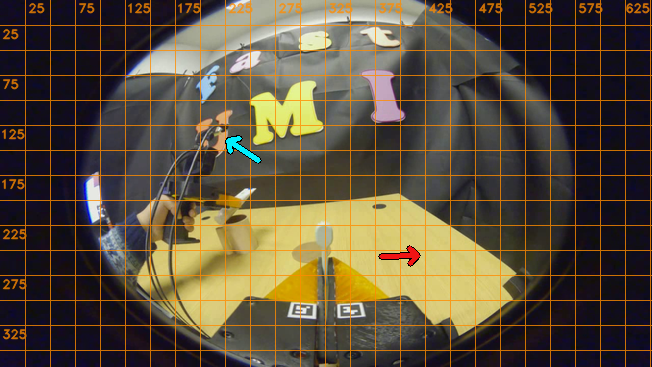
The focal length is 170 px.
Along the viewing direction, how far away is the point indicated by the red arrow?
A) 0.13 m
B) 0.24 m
B

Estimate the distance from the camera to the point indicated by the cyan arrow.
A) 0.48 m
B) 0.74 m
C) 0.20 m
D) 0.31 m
B

